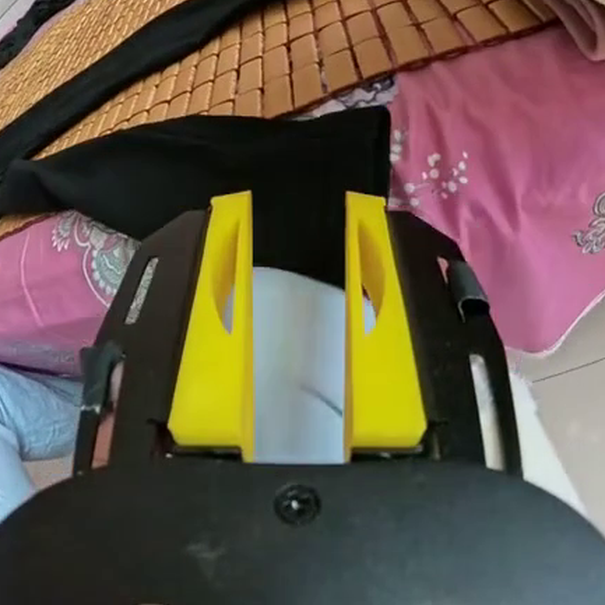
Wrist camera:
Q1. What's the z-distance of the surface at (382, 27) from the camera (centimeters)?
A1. 20.4

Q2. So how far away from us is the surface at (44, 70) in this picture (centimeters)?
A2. 55.2

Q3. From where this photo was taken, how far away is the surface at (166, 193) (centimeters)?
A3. 23.1

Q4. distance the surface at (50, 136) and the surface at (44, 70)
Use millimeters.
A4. 364

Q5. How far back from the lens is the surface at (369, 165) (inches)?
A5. 6.9

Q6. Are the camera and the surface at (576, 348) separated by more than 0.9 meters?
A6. no

